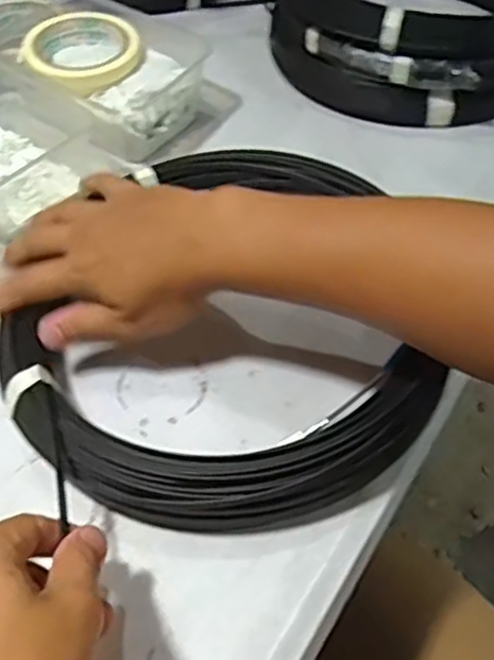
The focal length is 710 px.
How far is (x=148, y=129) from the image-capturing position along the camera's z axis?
1.999 feet

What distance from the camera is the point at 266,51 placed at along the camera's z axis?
2.347 feet

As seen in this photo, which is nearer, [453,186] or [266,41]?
[453,186]

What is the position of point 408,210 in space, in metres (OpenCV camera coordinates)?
(0.082, -0.060, 0.357)

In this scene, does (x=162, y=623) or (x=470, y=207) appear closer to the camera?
(x=470, y=207)

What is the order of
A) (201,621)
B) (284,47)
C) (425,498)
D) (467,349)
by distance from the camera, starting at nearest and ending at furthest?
1. (467,349)
2. (201,621)
3. (284,47)
4. (425,498)

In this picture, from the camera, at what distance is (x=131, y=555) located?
1.348ft

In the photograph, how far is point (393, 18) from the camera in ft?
1.883

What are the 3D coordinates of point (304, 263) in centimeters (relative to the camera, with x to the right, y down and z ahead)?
(3.1, -3.6, 38.3)

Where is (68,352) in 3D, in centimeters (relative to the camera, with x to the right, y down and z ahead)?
(-12.2, 1.5, 50.0)

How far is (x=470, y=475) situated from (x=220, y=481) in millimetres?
918

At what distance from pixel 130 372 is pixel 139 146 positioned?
221mm

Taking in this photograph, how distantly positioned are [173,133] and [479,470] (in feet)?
2.816

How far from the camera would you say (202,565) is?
404 millimetres

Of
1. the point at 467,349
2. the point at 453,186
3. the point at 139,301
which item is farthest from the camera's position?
the point at 453,186

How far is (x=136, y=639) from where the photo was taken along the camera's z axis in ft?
1.254

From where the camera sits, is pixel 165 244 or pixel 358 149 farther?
pixel 358 149

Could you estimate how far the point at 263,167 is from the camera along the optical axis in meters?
0.540

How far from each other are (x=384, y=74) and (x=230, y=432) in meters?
0.350

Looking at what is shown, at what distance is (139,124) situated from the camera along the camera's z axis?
0.599m

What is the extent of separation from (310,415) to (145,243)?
0.148m

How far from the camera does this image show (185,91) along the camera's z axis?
62.1 cm

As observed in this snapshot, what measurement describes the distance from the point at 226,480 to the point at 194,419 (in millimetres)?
72
